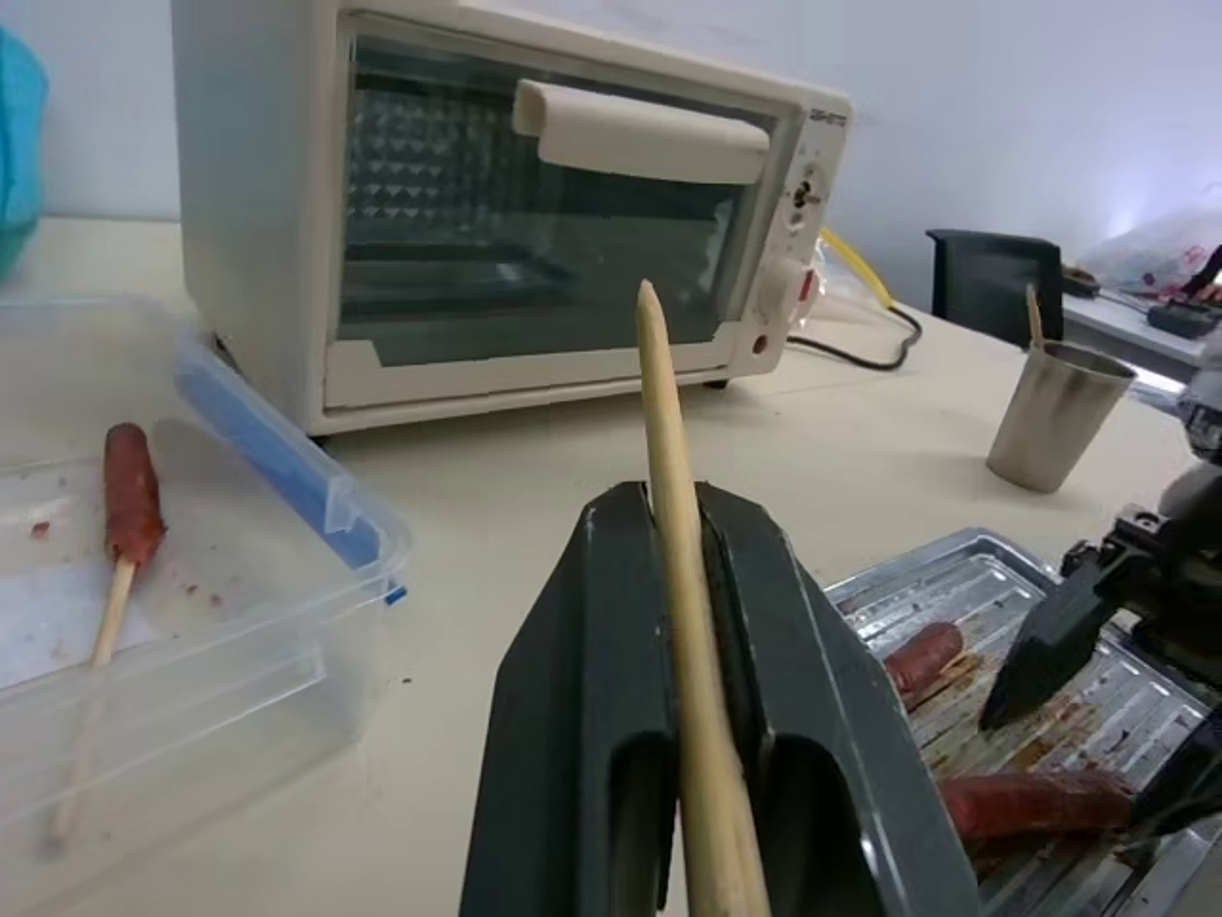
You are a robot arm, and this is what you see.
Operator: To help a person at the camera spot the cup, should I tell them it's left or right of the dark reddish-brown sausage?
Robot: Right.
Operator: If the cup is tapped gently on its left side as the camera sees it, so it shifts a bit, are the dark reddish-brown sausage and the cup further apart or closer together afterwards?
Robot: Further apart.
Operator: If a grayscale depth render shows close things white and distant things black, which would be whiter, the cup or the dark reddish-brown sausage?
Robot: The dark reddish-brown sausage.
